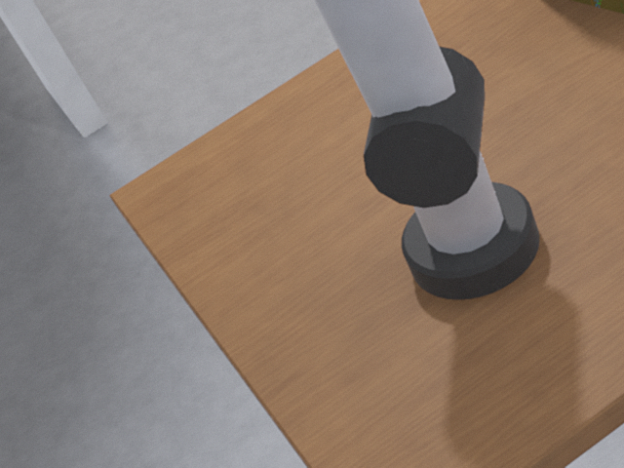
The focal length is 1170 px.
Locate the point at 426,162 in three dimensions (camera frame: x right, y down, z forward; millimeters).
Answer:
(88, -55, 897)

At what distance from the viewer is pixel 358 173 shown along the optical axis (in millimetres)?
1168

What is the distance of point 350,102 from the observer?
126.1 centimetres

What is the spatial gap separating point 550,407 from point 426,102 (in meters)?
0.248

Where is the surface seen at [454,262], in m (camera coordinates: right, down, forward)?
(0.119, 0.024, 0.976)

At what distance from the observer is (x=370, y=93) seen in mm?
885

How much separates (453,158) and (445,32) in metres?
0.436

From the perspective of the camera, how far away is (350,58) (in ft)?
2.842

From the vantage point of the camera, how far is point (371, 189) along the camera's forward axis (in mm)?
1142

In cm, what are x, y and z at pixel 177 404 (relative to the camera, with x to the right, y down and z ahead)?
(-27.3, 34.6, 239.4)

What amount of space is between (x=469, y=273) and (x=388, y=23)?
235 millimetres

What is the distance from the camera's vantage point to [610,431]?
0.875m

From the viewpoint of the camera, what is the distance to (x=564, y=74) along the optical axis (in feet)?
3.812

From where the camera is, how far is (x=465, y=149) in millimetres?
882

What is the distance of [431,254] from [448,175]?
4.30 inches

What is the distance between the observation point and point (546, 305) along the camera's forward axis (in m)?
0.953

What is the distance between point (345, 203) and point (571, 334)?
0.987 ft

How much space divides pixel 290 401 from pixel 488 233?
218 mm
